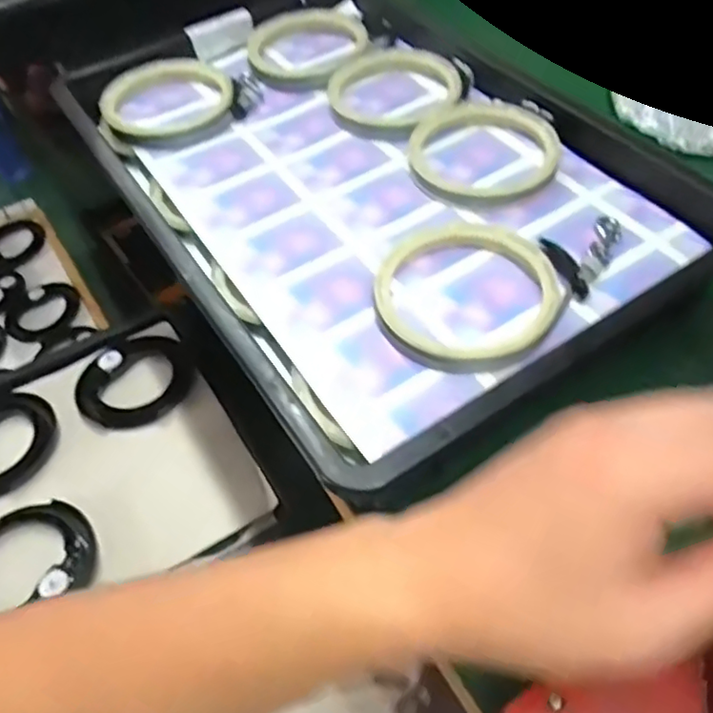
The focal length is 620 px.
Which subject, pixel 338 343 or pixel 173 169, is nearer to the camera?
pixel 338 343

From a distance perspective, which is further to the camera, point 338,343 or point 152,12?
point 152,12

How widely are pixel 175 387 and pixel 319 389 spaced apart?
366 millimetres

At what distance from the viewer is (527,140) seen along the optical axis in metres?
0.545

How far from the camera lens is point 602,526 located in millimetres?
194

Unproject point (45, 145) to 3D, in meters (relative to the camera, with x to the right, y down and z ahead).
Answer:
(-0.907, -0.615, 1.829)

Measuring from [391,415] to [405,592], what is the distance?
0.182 m

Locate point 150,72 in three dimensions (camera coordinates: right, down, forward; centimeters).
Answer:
(-20.8, -28.6, 63.3)

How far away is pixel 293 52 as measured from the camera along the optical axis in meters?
0.658

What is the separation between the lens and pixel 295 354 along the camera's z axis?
1.391 feet

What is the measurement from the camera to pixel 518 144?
54.1 cm

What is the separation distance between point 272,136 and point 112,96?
169 millimetres

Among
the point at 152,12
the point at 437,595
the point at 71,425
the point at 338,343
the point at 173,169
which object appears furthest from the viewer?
the point at 152,12

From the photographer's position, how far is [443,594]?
209 mm

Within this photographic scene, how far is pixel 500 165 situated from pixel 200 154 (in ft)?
0.890

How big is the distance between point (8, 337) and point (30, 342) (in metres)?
0.038

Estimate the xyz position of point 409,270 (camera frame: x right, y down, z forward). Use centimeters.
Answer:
(4.0, -6.4, 45.9)

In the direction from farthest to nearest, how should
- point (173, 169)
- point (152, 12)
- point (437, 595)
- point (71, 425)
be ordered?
point (152, 12) > point (71, 425) > point (173, 169) > point (437, 595)

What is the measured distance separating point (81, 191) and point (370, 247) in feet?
4.923

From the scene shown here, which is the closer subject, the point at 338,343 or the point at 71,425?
the point at 338,343

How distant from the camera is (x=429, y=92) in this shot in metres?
0.607

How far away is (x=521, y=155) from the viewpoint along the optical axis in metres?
0.535

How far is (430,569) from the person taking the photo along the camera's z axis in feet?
0.711
